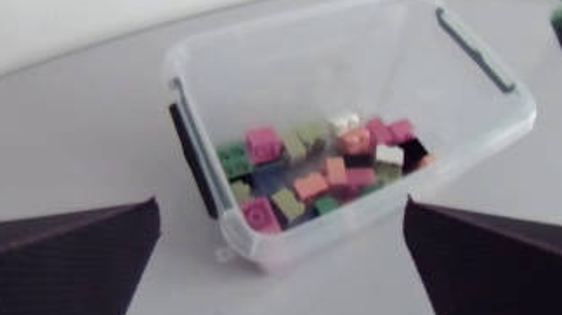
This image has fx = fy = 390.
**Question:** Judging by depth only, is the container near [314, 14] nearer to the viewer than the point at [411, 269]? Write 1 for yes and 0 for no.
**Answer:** 1

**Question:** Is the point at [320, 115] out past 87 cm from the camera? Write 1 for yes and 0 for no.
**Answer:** 0

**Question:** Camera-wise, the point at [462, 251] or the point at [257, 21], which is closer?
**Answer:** point at [462, 251]

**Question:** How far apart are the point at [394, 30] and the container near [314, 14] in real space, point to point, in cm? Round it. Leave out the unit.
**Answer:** 11

